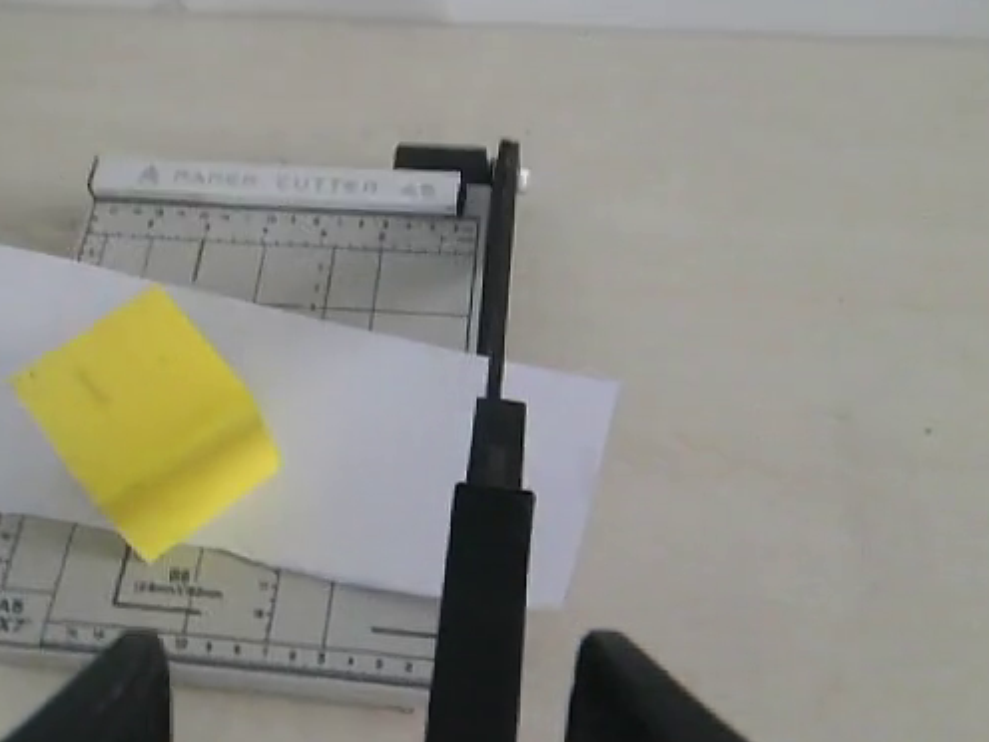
How far ahead of the fingertips is the paper located at (148,417), measured along the gripper's pointing direction?
(1) 10.6 cm
(2) 5.4 cm
(3) 40.7 cm
(4) 20.8 cm
4
How far across, left or right, is the paper located at (148,417) from the jaws?
(1) 7.2 cm right
(2) 7.2 cm left
2
